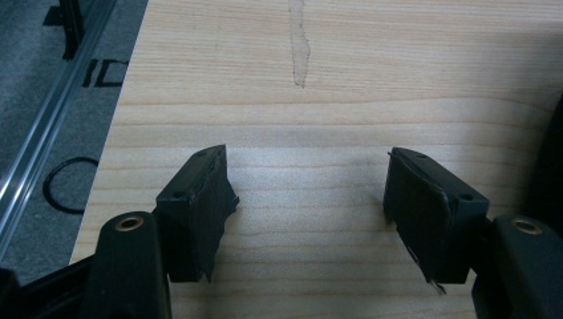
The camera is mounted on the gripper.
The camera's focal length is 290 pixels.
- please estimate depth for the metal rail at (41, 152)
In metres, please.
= 0.863
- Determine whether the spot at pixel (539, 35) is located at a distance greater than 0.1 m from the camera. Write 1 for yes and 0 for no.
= 1
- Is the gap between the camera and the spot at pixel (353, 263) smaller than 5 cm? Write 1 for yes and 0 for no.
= 0
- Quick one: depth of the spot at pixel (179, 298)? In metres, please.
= 0.094
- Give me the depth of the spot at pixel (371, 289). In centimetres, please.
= 9.6
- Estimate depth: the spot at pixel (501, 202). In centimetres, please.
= 10.8
